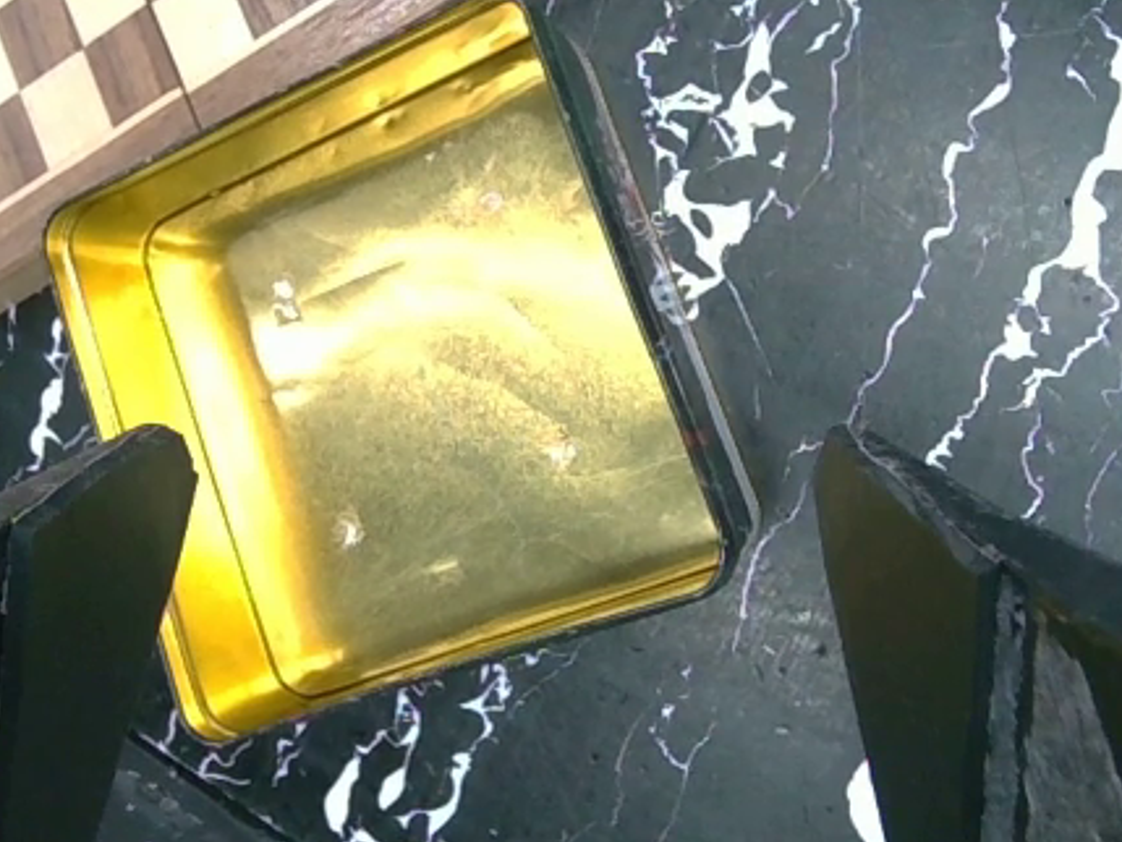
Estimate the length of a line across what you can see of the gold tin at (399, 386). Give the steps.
Actual size ~ 18.1 cm
Opposite edges: (306, 88), (483, 655)
Size in the image = sqrt((483 - 306)**2 + (655 - 88)**2) = 594 px
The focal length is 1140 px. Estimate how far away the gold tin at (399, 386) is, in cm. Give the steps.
Depth = focal length * actual size / size in the image = 1140 * 18.1 / 594 = 34.7 cm
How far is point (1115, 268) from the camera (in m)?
0.302
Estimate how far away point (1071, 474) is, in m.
0.304
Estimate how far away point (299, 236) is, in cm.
37.7
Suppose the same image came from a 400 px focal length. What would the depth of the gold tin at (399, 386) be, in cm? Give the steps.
Depth = focal length * actual size / size in the image = 400 * 18.1 / 594 = 12.2 cm
